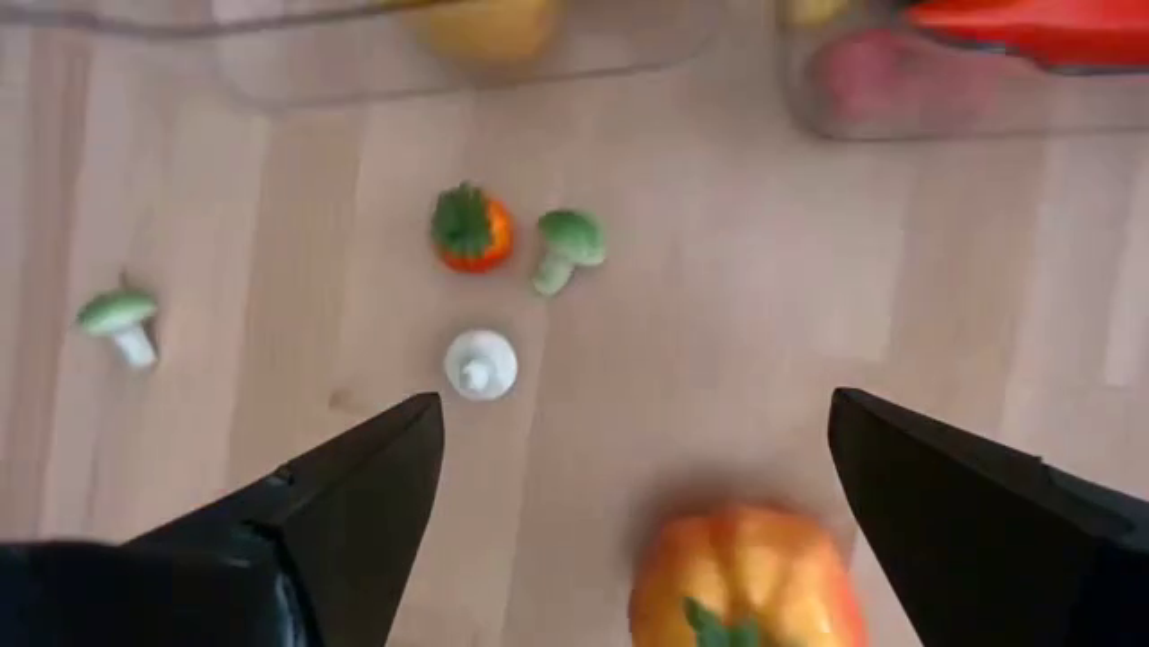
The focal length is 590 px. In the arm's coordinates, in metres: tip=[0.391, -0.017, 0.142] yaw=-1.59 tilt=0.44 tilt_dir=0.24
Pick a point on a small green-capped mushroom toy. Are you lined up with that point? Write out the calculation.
Small green-capped mushroom toy: pixel (568, 227)
Spot straight below the gripper: (639, 388)
Gap right in the image: about -0.027 m
Gap up in the image: about 0.064 m
Image right, in the arm's axes = (cos(yaw), sin(yaw)) = (cos(-1.59), sin(-1.59)) = (-0.019, -1.000)
Image up, in the arm's axes = (-sin(yaw), cos(yaw)) = (1.000, -0.019)
Move = gap right * image right + gap up * image up = -0.027 * (-0.019, -1.000) + 0.064 * (1.000, -0.019) = (0.065, 0.026) m
Goal = tip + move = (0.391, -0.017) + (0.065, 0.026) = (0.456, 0.009) m
Length of the move = sqrt(0.065^2 + 0.026^2) = 0.070 m
Lined up (within 0.02 m)? 0.070 >= 0.02, so no
